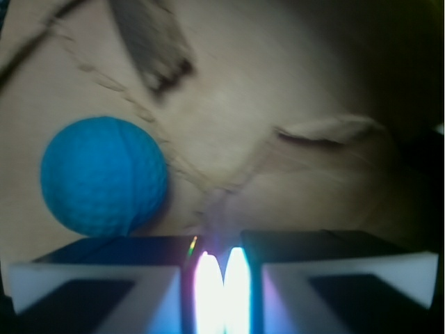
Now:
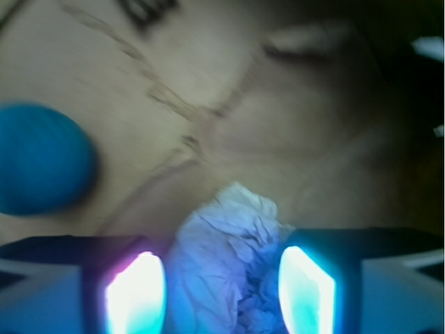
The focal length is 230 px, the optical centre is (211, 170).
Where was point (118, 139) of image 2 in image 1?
hidden
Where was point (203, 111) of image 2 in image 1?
[214, 180]
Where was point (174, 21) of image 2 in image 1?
[190, 86]
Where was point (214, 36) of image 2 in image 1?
[230, 103]
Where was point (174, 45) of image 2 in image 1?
[188, 110]
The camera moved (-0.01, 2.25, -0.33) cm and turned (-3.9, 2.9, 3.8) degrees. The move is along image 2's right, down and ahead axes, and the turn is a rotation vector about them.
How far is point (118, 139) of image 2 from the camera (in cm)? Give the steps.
In image 1: hidden, so can't triangulate
Depth by eye ≈ 9.5 cm
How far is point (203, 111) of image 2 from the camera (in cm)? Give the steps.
In image 1: (214, 180)
Lens distortion: small
Corrected for the turn = (214, 180) rotated by (3.9, -2.9, -3.8) degrees = (202, 165)
Shift in y = 165 - 111 = 54 px
Pixels from centre = 165 - 170 = -5 px
Depth = (focal length × move down - pixels from centre × move ahead) / shift = (230 × 2.25 - (-5) × (-0.33)) / 54 = (517.5 - 1.65) / 54 = 515.85 / 54 = 9.6 cm
